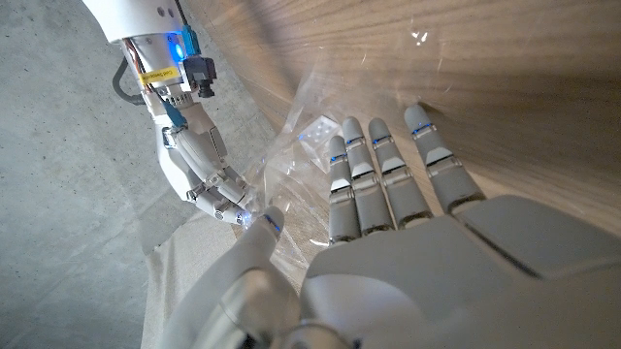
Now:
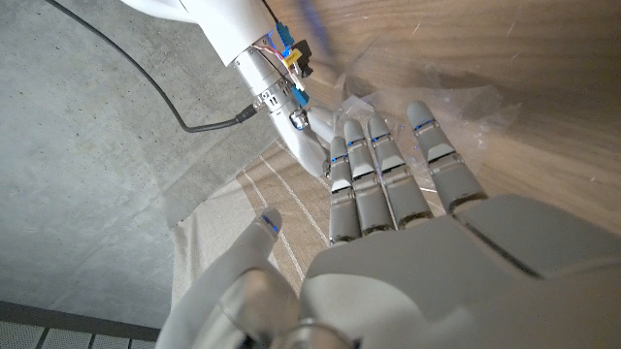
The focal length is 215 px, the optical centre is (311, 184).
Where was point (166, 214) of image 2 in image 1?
[141, 239]
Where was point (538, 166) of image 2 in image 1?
[488, 194]
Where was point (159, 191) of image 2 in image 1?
[134, 215]
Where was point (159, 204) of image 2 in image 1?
[134, 228]
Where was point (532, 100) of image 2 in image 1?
[472, 131]
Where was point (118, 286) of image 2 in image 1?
[85, 320]
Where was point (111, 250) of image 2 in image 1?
[78, 281]
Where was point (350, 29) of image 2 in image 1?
[311, 57]
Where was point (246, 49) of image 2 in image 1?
moved
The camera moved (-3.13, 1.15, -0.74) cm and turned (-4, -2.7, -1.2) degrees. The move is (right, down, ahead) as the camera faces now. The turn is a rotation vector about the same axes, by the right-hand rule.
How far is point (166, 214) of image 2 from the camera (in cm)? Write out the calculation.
Same point in image 1: (141, 239)
Lens distortion: small
With the camera's turn undone = (141, 239) rotated by (4, 2.7, 1.2) degrees = (158, 218)
Disparity in x = 158 - 166 = -8 px, too small to triangulate
Depth ≈ 107.7 cm
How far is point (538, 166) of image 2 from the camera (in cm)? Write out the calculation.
Same point in image 1: (488, 194)
Lens distortion: small
With the camera's turn undone = (488, 194) rotated by (4, 2.7, 1.2) degrees = (505, 183)
Disparity in x = 505 - 538 = -33 px
Pixels from centre = 505 - 311 = 194 px
Depth = (focal length * move right - pixels from centre * move ahead) / disparity = (215 * (-3.13) - 194 * (-0.74)) / (-33) = (-672.95 - (-143.56)) / (-33) = -529.39 / (-33) = 16.0 cm
